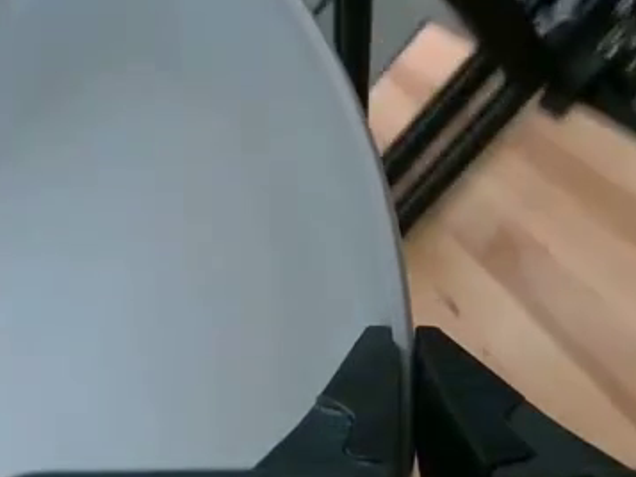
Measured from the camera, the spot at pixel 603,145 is 41 cm away.
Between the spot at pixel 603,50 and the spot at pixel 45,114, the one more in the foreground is the spot at pixel 45,114.
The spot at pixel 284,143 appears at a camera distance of 12 cm.
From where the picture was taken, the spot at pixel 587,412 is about 35 cm away.
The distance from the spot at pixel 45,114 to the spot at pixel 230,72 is 8 cm.
